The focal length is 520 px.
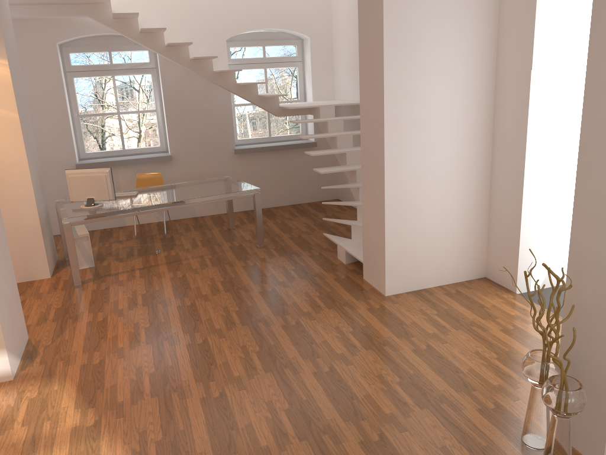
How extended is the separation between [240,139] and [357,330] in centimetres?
493

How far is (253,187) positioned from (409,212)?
2.31 metres

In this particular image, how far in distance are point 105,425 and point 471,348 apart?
2623 mm

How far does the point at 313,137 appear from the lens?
6693 millimetres

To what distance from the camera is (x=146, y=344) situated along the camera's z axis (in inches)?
169

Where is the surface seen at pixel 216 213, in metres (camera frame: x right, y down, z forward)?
(-1.37, -0.22, 8.31)

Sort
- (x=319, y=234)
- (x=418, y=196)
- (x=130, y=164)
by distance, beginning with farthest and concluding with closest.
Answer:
(x=130, y=164), (x=319, y=234), (x=418, y=196)

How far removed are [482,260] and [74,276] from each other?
424 cm

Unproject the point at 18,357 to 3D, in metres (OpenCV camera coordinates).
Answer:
(-2.23, 1.02, 4.11)

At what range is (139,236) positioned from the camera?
733cm

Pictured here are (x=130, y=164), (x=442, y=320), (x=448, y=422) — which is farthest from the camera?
(x=130, y=164)

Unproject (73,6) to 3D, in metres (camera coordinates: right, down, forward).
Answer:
(-2.81, -2.70, 6.41)

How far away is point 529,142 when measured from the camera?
4.51 metres

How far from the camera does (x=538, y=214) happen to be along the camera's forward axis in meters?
4.73

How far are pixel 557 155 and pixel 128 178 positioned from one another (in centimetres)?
574

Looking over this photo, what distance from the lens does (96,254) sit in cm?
665

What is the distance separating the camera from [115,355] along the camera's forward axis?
4144mm

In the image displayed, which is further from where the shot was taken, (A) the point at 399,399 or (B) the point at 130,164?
(B) the point at 130,164

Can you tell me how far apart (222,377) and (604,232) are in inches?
102

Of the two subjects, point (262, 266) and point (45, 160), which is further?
point (45, 160)

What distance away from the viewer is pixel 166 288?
17.8 ft

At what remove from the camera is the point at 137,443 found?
3.12m

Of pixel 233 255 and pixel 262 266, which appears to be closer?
pixel 262 266
